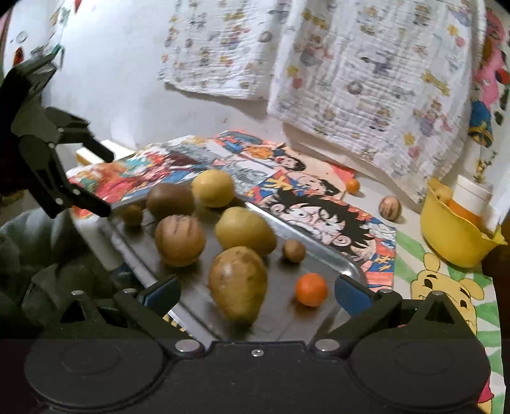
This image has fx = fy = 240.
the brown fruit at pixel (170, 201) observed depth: 27 cm
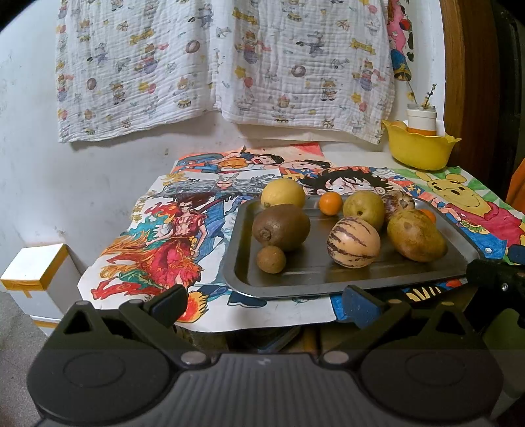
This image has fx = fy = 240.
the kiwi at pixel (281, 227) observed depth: 24 cm
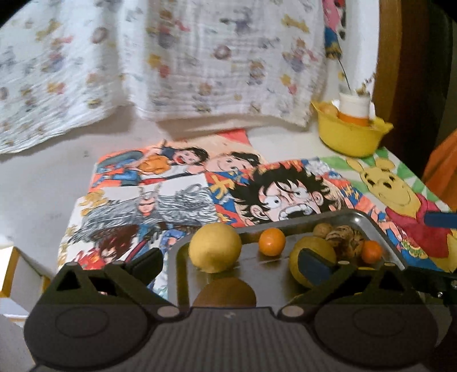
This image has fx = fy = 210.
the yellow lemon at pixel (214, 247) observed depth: 22 cm
